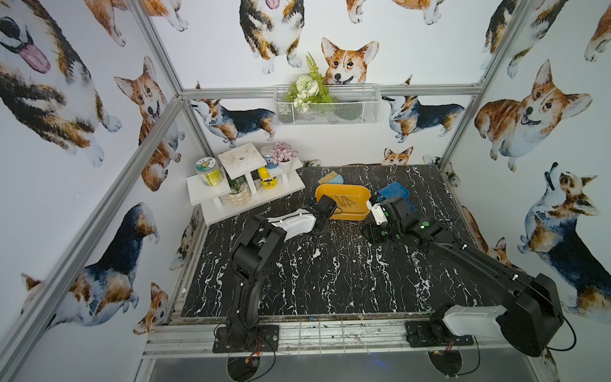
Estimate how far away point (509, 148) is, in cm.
84.8
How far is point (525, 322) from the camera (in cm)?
40.7
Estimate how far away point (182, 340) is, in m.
0.763
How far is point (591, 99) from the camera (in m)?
0.594
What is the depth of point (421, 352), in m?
0.733
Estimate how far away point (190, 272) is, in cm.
91.4
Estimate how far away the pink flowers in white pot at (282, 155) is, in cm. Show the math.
Edge pixels: (276, 165), (289, 145)
Actual size ≈ 9.5 cm
Apparent size = sqrt((289 - 276)^2 + (165 - 145)^2) = 24 px
Focal length ≈ 240 px
Distance from the camera = focal length * actual size / apparent size = 240 * 9.5 / 24 = 95.0 cm
